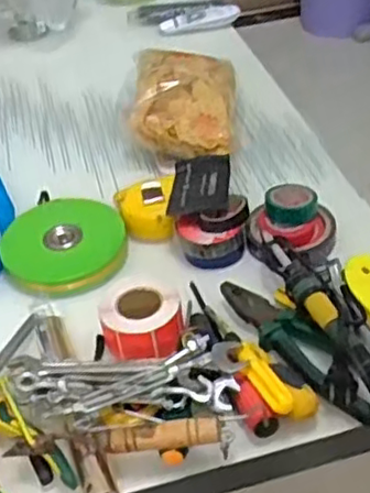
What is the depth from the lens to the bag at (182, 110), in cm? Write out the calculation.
Edges: (180, 50), (180, 158)
Actual size parallel to the image plane ≈ 13.6 cm
Apparent size = 158 - 50 = 108 px
Focal length ≈ 710 px
Depth = focal length · actual size / apparent size = 710 · 13.6 / 108 = 89.4 cm
